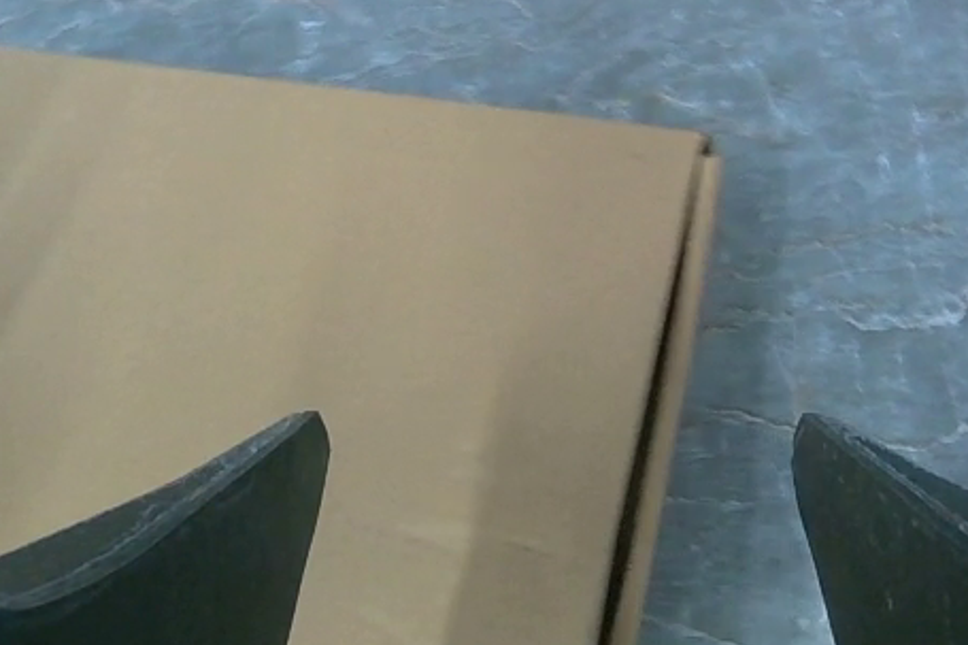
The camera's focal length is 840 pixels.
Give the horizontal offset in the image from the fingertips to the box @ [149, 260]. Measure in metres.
Left: 0.12 m.
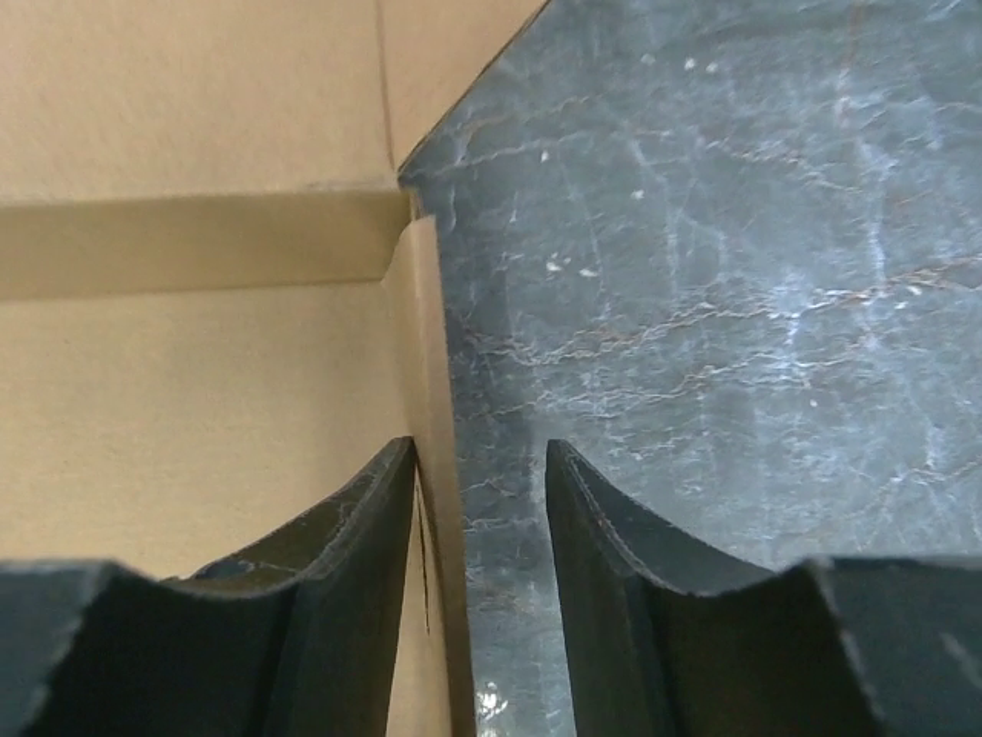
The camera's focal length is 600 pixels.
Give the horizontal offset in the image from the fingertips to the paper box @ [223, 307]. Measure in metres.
Left: 0.07 m.
